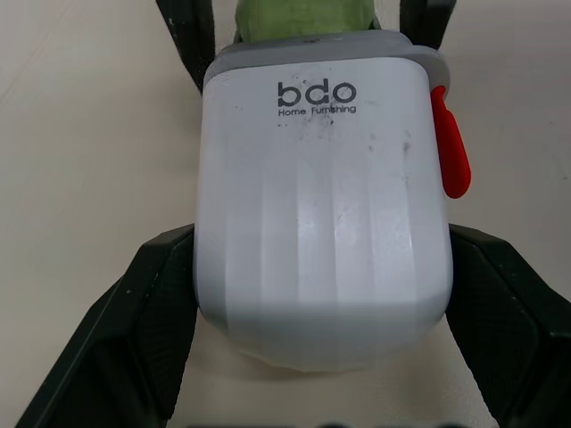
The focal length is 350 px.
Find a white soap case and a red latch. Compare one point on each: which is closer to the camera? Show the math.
White soap case: pixel (321, 204), depth: about 7.4 cm
Red latch: pixel (451, 152), depth: about 9.7 cm
Compare the depths: 7.4 < 9.7
Closer: white soap case
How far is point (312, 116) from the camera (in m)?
0.081
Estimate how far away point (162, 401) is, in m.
0.066
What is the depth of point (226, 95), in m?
0.088
